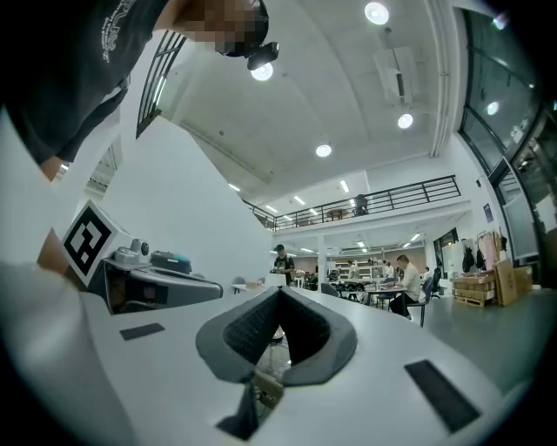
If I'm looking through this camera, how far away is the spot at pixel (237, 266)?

Somewhere near 279.7 centimetres.

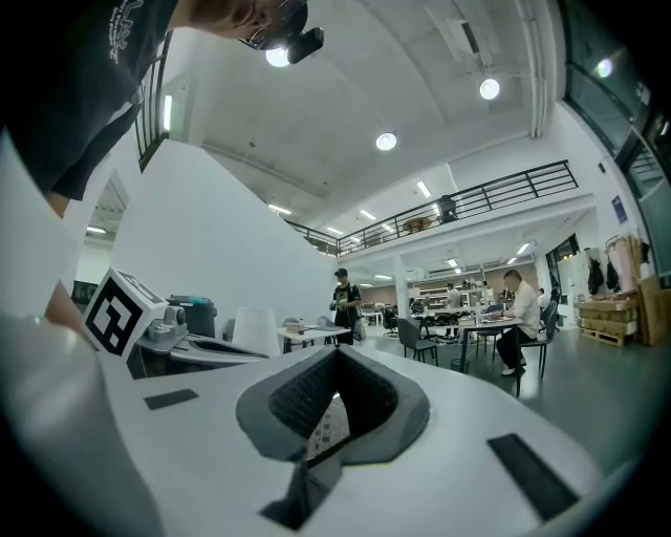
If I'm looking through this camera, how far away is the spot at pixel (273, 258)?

Somewhere near 265.2 centimetres.

